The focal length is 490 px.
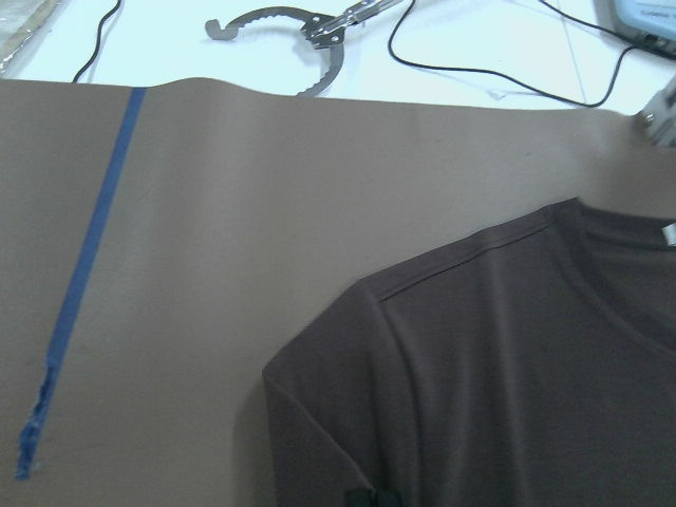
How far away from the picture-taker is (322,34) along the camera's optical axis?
0.515 m

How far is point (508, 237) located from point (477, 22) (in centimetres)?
36.9

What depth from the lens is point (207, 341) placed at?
0.893ft

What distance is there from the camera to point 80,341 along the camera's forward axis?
0.268 metres

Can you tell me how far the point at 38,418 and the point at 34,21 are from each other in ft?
1.522

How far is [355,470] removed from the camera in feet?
0.694

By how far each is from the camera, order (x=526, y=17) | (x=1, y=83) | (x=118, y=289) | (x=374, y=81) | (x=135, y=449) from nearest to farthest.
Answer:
(x=135, y=449) < (x=118, y=289) < (x=1, y=83) < (x=374, y=81) < (x=526, y=17)

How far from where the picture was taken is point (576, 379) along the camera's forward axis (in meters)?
0.274

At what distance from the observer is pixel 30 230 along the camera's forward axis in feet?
0.978

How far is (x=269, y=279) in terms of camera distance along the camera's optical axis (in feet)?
0.958

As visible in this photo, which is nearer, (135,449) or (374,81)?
(135,449)

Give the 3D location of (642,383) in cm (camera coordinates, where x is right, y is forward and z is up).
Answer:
(17.1, 27.5, -7.2)

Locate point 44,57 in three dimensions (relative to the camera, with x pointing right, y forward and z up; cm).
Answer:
(-30.5, 50.8, 20.7)

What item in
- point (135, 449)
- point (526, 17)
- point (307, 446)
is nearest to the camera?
point (307, 446)

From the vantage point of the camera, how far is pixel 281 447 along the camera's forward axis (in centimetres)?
22.8

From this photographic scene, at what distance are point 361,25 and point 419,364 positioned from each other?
1.396ft

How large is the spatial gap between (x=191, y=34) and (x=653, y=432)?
1.781 feet

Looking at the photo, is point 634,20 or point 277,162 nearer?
point 277,162

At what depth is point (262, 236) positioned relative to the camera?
1.000 feet

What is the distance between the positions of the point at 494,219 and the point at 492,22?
0.362 meters

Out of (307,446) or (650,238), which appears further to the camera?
(650,238)

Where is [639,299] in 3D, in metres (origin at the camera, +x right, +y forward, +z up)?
(0.184, 0.299, -0.026)

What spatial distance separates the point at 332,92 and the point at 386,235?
0.248 metres
